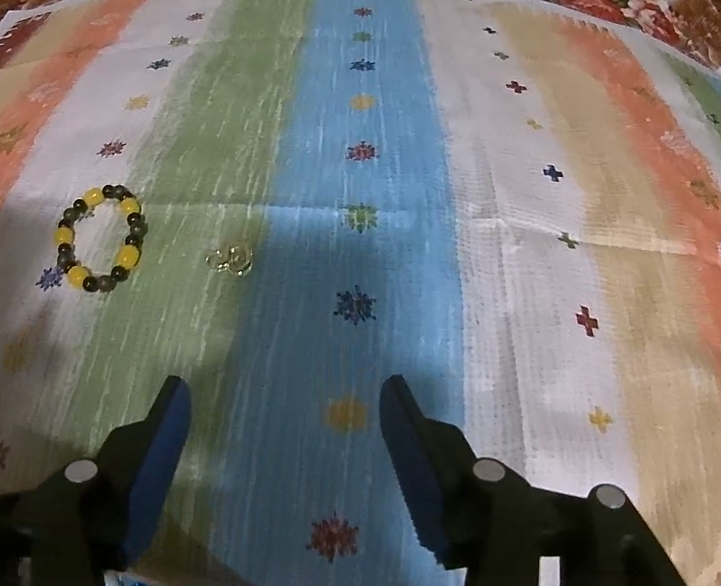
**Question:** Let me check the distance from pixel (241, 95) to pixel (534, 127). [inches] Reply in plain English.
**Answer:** About 9.6 inches.

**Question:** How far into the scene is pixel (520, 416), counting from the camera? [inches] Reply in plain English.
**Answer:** I'd estimate 8.2 inches.

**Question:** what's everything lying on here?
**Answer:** it's all on a cloth with wide colourful stripes and little star and cross patterns.

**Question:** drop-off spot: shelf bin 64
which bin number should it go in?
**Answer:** bin 64

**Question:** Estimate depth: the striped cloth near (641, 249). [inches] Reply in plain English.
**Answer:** The striped cloth near (641, 249) sits about 10.7 inches away.

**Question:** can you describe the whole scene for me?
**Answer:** a gripper is looking down at a cloth with green, blue, white, tan and orange stripes. a yellow and dark beaded bracelet sits on the left, with a small shiny gold-coloured piece to its right. a bit of red floral fabric shows at the top corners.

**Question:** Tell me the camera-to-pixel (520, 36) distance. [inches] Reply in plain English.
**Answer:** 16.3 inches from the camera.

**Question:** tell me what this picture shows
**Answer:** a beaded bracelet and a small shiny gold-coloured item lie on a patterned cloth, with dark gripper fingers at the bottom of the view.

